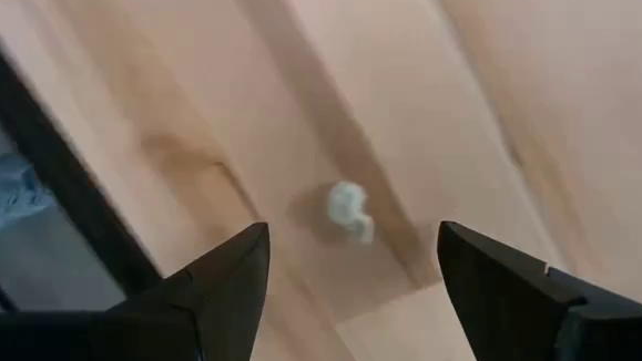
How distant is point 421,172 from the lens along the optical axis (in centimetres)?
11.0

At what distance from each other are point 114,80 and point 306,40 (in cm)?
6.9

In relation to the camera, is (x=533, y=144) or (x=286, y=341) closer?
(x=533, y=144)

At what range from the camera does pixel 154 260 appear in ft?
0.464

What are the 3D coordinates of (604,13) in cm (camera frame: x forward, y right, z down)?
(8.9, 7.3, -4.3)

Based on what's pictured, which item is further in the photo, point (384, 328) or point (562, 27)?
point (384, 328)

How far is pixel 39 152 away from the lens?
5.39 inches

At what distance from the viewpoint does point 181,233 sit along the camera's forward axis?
0.135 metres

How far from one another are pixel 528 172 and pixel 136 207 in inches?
5.32

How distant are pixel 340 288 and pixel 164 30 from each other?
0.344 ft

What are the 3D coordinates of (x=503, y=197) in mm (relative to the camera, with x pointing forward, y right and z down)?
(108, 55, 5)

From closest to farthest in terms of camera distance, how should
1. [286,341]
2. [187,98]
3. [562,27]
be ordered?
[562,27] → [187,98] → [286,341]

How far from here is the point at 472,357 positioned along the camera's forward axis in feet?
0.409

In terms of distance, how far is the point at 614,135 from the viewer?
9.7 cm

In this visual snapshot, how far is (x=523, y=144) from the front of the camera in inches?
4.02

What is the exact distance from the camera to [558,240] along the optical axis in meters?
0.108

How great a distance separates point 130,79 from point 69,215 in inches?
2.51

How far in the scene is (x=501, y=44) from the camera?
3.79 inches

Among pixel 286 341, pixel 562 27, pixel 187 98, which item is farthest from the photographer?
pixel 286 341

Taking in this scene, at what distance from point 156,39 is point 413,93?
0.084 m

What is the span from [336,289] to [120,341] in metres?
0.094

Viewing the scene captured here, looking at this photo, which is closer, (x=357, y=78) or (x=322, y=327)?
(x=357, y=78)

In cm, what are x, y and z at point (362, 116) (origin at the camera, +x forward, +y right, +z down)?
(10.9, 1.3, -2.0)
